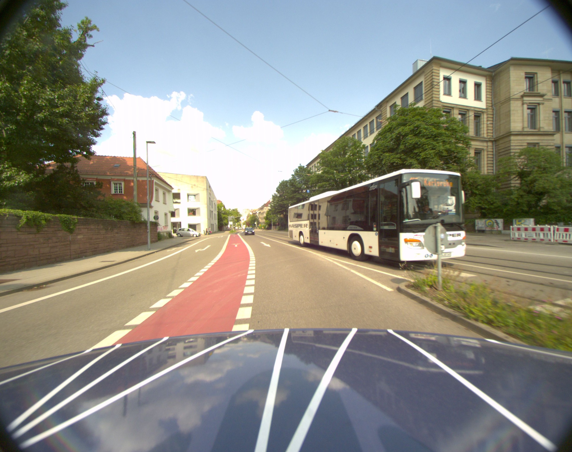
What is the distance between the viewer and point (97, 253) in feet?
43.5

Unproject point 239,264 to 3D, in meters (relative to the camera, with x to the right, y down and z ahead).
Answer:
(-2.22, 1.71, 9.38)

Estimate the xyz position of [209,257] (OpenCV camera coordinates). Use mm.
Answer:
(-4633, 1727, 12014)

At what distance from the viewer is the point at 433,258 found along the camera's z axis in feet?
12.5

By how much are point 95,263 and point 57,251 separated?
175cm

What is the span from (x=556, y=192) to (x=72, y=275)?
31483mm

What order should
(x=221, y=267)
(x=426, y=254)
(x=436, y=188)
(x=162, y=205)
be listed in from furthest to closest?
1. (x=162, y=205)
2. (x=221, y=267)
3. (x=436, y=188)
4. (x=426, y=254)

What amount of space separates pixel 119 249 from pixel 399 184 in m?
19.5

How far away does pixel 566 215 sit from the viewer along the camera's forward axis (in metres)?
15.8

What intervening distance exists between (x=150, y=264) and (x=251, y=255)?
210 inches

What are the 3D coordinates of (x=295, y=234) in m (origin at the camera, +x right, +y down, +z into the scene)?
(0.61, 0.48, 15.38)

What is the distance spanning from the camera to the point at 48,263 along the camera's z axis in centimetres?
976

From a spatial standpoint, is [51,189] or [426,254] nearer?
[426,254]

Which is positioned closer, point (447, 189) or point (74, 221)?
point (447, 189)

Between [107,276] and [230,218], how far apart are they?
70191mm

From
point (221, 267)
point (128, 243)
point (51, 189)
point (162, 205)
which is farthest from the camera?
point (162, 205)

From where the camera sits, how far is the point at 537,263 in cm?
734

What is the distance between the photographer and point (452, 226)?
6.06 metres

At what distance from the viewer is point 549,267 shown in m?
6.68

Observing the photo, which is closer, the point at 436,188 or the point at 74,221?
the point at 436,188

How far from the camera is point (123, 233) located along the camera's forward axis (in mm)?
16377

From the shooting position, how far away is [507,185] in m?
23.4

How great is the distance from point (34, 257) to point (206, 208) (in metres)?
38.8
